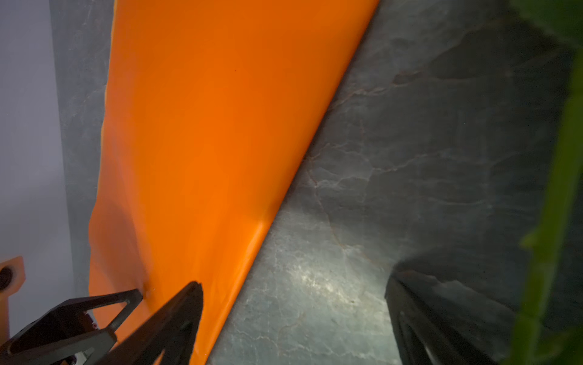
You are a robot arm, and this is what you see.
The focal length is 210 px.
Q1. How far is the orange paper sheet @ (225, 74) in front of your fingers, counting only the direction they point?
A) 4cm
B) 1cm
C) 2cm
D) 9cm
A1. D

Q2. Which way should I jog the tool to line it up with the orange paper sheet @ (225, 74), left or right?
A) right
B) left
A2. B

Q3. In the end effector frame, what up/down move lines me up with the orange paper sheet @ (225, 74)?
A) 8cm down
B) 8cm up
A3. B

